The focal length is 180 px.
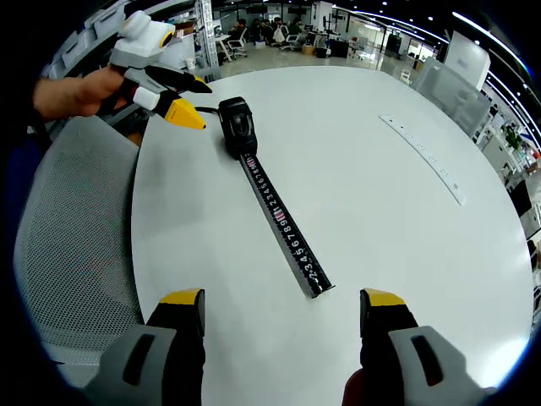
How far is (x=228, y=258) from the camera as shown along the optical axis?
197 mm

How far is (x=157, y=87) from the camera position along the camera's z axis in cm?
12.5

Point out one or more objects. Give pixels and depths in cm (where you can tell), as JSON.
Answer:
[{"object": "grey mesh chair", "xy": [75, 246]}, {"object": "hook", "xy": [318, 288], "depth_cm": 16.4}, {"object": "case", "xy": [237, 123], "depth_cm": 23.5}]

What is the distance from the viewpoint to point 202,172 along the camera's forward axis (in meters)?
0.26

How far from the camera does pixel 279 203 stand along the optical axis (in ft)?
0.72

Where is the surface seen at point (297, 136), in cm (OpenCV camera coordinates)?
(3.6, -12.7, 30.3)

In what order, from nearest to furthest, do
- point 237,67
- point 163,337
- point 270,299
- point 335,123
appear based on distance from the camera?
point 163,337 < point 270,299 < point 335,123 < point 237,67

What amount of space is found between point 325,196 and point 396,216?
0.11 metres

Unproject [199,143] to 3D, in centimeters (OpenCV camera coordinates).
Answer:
(-14.9, -12.2, 30.5)

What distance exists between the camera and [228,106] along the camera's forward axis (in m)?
0.23

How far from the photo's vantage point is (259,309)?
0.552 ft

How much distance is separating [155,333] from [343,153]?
32.0 cm

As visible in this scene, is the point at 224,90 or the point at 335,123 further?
the point at 224,90

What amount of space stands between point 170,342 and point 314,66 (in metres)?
0.85

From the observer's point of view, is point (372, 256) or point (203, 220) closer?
point (372, 256)

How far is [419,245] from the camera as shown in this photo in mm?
195

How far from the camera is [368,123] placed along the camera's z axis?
0.34 m

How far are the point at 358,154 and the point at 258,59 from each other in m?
4.23
